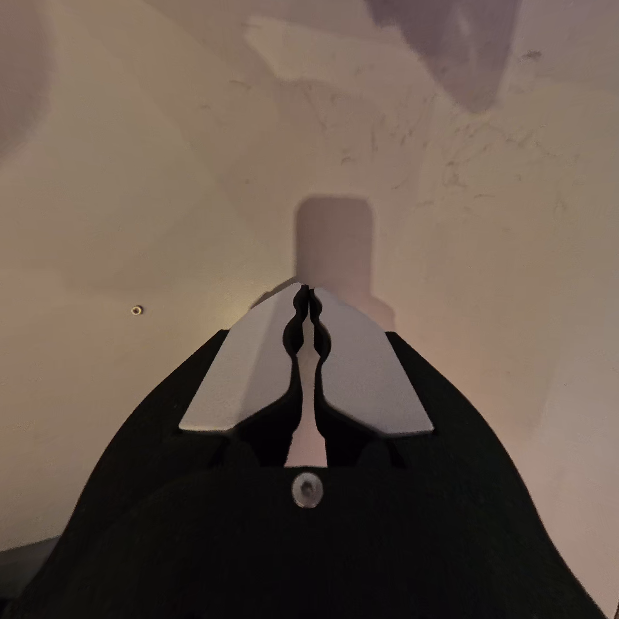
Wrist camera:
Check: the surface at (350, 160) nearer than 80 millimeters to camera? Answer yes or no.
no
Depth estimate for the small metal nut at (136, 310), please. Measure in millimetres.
Roughly 159 millimeters.
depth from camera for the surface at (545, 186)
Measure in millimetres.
174 millimeters from the camera.
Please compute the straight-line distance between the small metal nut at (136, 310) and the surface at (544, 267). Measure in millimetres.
That's roughly 271 millimeters.
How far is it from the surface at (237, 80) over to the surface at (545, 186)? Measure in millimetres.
I'd say 207 millimeters.
